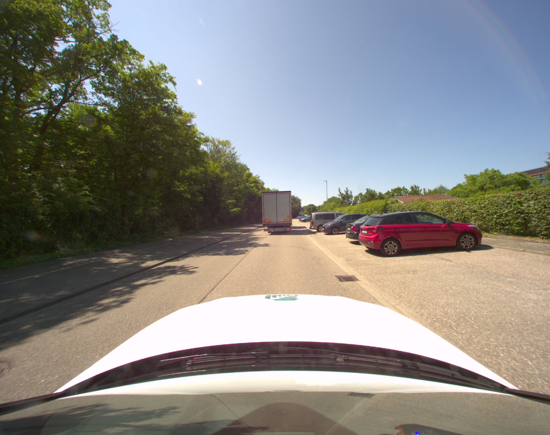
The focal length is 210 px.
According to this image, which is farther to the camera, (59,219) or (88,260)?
(59,219)

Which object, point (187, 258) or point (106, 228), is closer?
point (187, 258)

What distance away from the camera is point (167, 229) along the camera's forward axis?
1823 centimetres

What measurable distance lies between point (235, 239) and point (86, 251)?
8.13m

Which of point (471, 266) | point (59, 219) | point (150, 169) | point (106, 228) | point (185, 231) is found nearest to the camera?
point (471, 266)

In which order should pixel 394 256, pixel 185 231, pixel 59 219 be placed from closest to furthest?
pixel 394 256
pixel 59 219
pixel 185 231

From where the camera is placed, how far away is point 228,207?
36.5 meters

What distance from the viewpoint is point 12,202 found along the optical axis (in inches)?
324

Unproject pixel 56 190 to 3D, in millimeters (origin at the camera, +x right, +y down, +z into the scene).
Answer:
(-10075, -1160, 9319)

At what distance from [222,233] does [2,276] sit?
1524 cm

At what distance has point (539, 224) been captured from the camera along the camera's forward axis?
738cm

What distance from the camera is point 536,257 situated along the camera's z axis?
5.48m

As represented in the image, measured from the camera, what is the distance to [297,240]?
13.0 metres

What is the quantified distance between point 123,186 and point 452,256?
55.2ft

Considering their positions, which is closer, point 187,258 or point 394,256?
point 394,256

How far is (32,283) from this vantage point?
511 cm

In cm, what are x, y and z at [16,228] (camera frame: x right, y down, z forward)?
(-999, 45, 783)

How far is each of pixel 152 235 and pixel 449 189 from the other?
33.6m

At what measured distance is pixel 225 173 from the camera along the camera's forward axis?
1023 inches

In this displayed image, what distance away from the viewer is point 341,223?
15.6 metres

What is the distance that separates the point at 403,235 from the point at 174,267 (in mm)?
7917

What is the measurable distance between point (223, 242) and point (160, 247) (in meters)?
3.78

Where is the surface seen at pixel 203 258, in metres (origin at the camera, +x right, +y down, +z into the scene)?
(-3.02, 1.67, 8.26)
